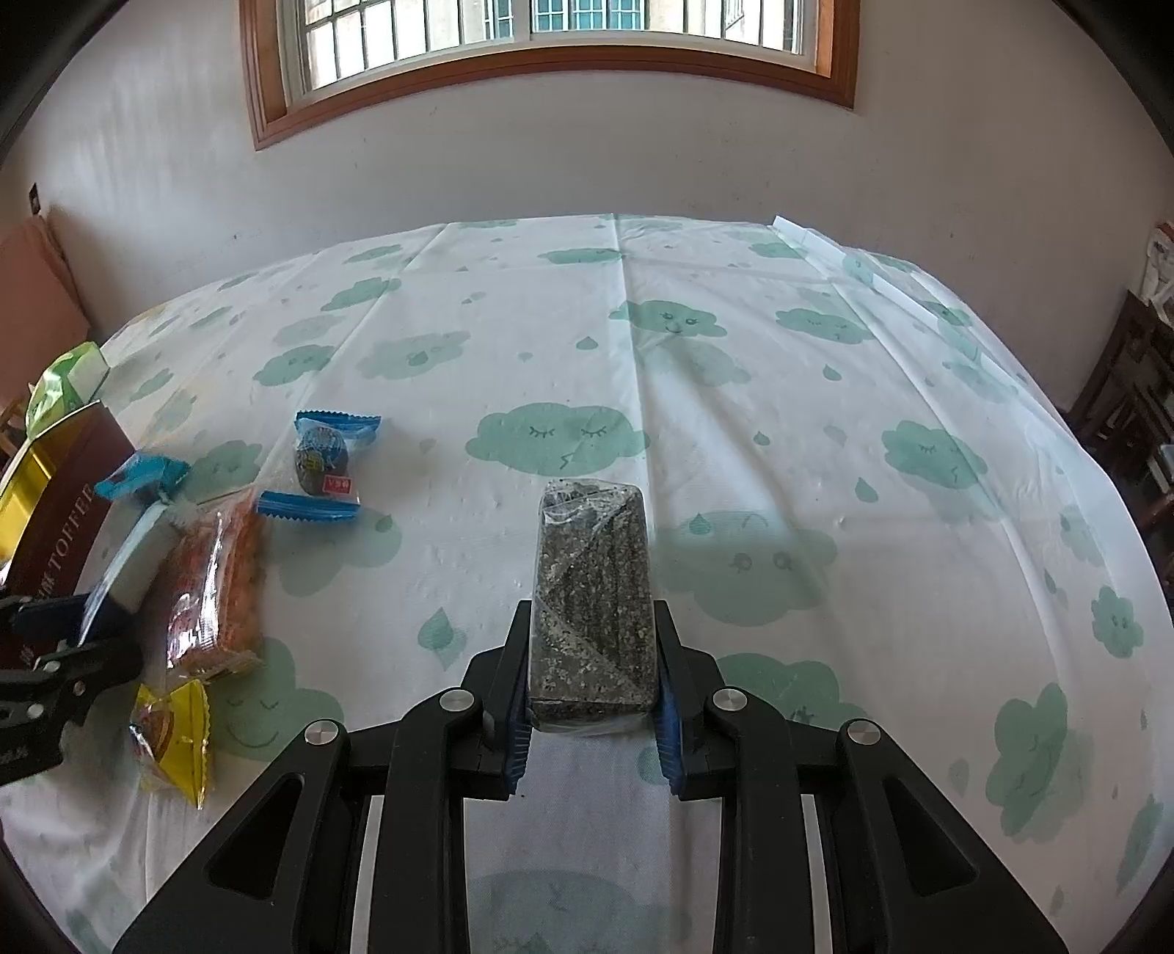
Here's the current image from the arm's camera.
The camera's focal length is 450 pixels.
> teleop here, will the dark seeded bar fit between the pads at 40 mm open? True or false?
True.
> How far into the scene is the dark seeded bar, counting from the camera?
Approximately 91 mm.
